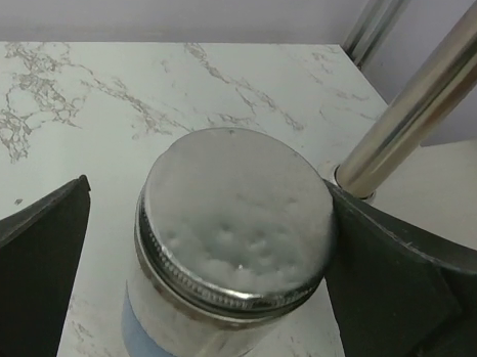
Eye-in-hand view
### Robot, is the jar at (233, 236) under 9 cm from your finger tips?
Yes

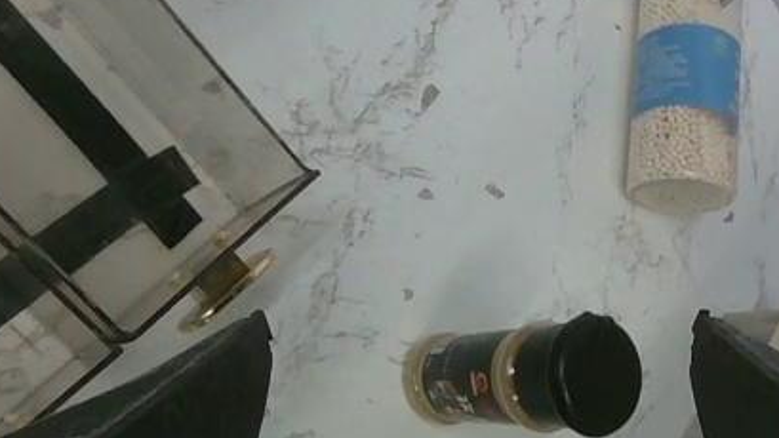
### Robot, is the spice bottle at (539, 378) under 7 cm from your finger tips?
No

